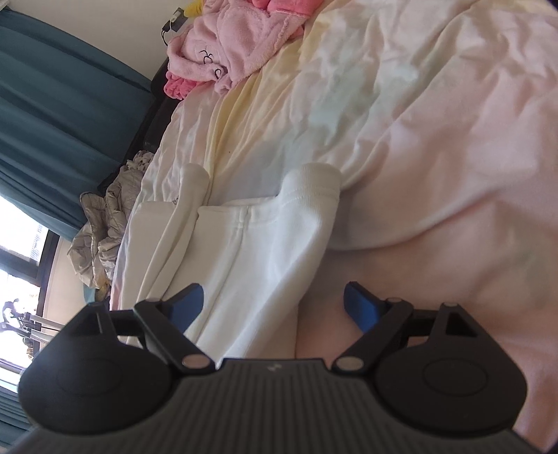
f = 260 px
<question>Point to a pink fleece garment, then give the depth in centimetres.</question>
<answer>(233,42), 39.5 cm</answer>
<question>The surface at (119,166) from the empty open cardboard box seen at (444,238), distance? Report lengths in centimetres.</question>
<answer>Not in view</answer>
<question>What is the depth value of the surface at (185,182)? Report lengths in centimetres.</question>
<answer>32.3 cm</answer>
<question>Where along the depth axis is the surface at (370,236), counting from the camera? Report lengths in centimetres.</question>
<answer>16.5 cm</answer>
